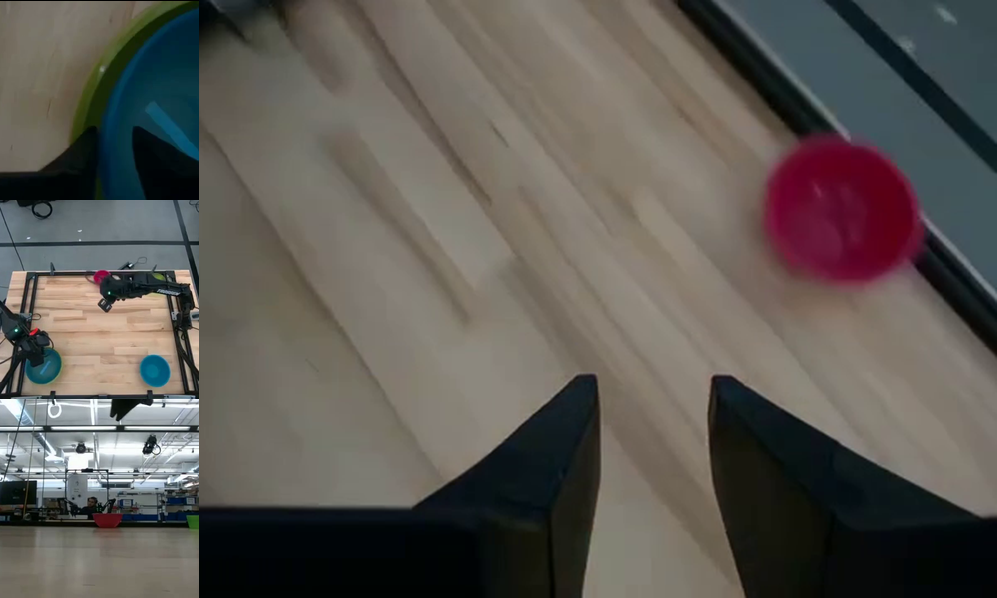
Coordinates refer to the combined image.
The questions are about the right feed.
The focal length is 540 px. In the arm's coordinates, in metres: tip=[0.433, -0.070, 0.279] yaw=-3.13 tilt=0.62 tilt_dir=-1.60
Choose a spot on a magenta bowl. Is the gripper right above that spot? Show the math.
Magenta bowl: at (843, 209)
Spot straight below the gripper: (606, 429)
Offset right in the image ≈ 0.182 m
Offset up in the image ≈ 0.163 m
Image right, in the arm's axes = (cos(yaw), sin(yaw)) = (cos(-3.13), sin(-3.13)) = (-1.000, -0.012)
Image up, in the arm's axes = (-sin(yaw), cos(yaw)) = (0.012, -1.000)
Move = offset right × image right + offset up × image up = 0.182 × (-1.000, -0.012) + 0.163 × (0.012, -1.000) = (-0.180, -0.165) m
Goal = tip + move = (0.433, -0.070) + (-0.180, -0.165) = (0.253, -0.235) m
Length of the move = √((-0.180)² + (-0.165)²) = 0.244 m
Lined up (within 0.02 m)? 0.244 ≥ 0.02, so no
